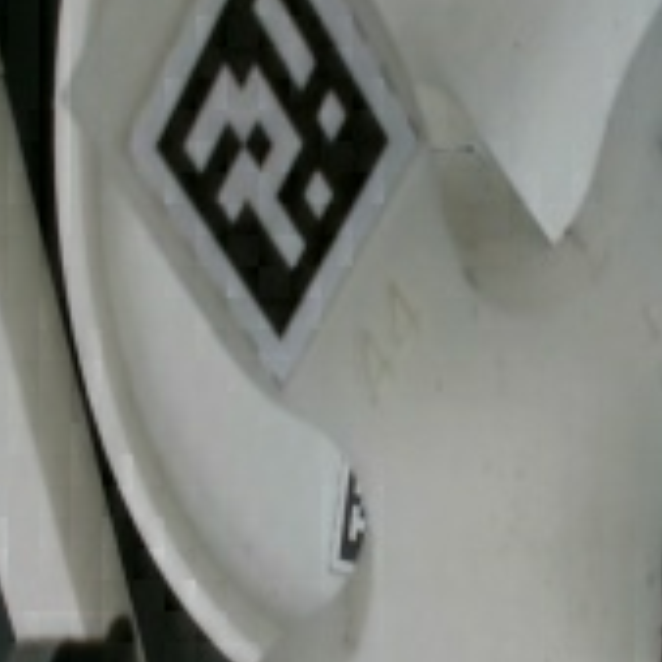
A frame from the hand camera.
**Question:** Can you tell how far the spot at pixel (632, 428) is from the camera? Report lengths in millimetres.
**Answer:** 86mm

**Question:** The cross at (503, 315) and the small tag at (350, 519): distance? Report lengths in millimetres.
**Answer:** 136mm

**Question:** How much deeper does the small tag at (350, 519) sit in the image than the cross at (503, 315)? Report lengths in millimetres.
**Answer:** 130mm

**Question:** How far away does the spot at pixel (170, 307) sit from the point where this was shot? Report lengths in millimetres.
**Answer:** 197mm

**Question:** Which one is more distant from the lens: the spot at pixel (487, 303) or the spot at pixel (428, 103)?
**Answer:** the spot at pixel (428, 103)

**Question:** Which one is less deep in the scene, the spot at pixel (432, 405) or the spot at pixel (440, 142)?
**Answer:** the spot at pixel (432, 405)

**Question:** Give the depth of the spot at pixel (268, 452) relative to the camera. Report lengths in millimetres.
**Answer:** 207mm

